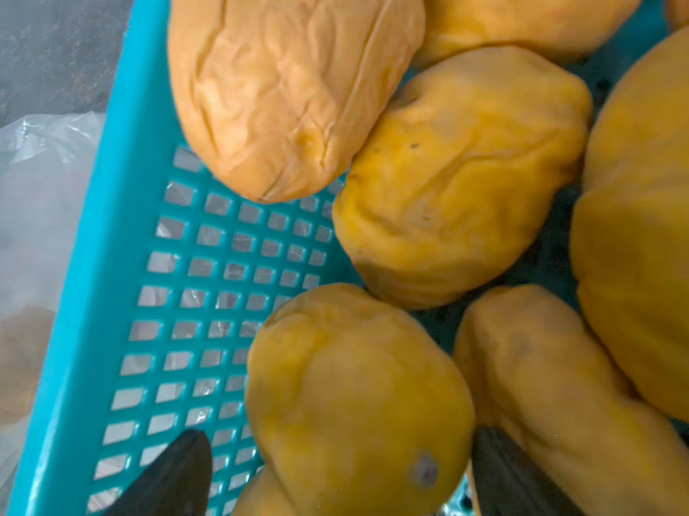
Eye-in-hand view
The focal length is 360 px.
How deep is the basket at pixel x=94, y=262 relative to the fingertips, in the gripper's pointing direction? Measure in centimetres. Use a full sentence.
Answer:
Along where the gripper points, the separation between its tips and the basket at pixel x=94, y=262 is 2.8 cm.
is the basket at pixel x=94, y=262 left of the jaws
Reply YES or NO.
Answer:
YES
To line the tool tip up with the basket at pixel x=94, y=262, do you move up or down in the image? Use a full sentence.
Answer:
To be aimed dead at the basket at pixel x=94, y=262, I should move in my camera view up.
